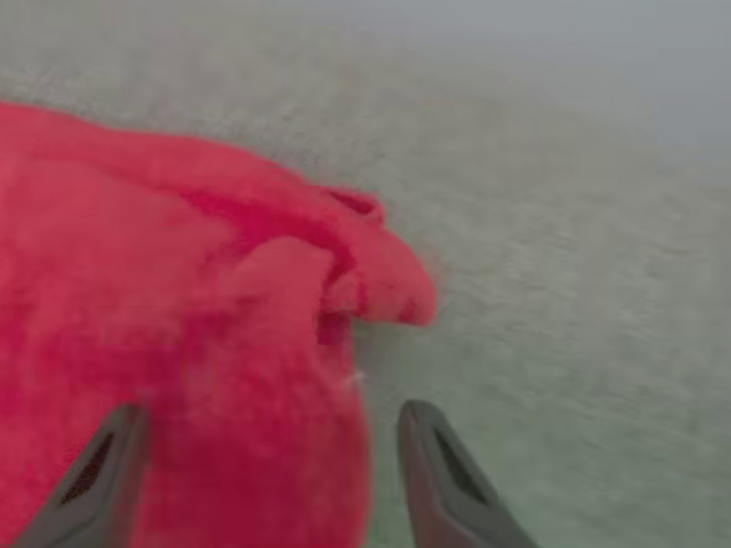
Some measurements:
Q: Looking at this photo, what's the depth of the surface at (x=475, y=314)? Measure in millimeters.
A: Approx. 158 mm
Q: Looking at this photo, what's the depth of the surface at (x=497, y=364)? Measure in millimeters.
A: Approx. 154 mm
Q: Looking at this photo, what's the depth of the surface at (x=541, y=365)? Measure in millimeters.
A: Approx. 156 mm
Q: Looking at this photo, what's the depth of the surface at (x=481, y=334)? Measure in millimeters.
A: Approx. 156 mm
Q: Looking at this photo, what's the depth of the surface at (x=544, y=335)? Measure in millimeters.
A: Approx. 159 mm
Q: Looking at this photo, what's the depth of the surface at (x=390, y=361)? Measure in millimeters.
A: Approx. 148 mm
